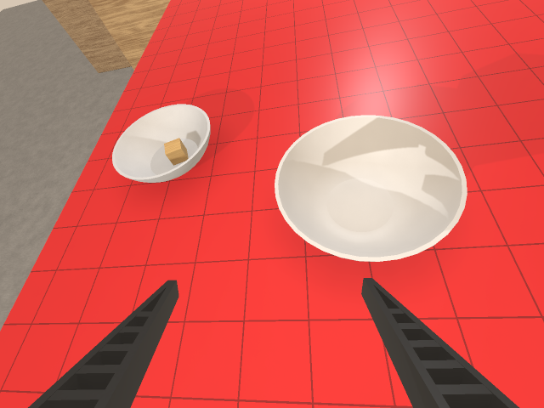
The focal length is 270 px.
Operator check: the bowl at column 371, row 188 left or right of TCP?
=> Right
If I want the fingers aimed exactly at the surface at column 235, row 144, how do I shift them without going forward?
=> 1.6 inches left; 1.8 inches up
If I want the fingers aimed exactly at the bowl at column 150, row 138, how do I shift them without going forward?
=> 5.8 inches left; 1.9 inches up
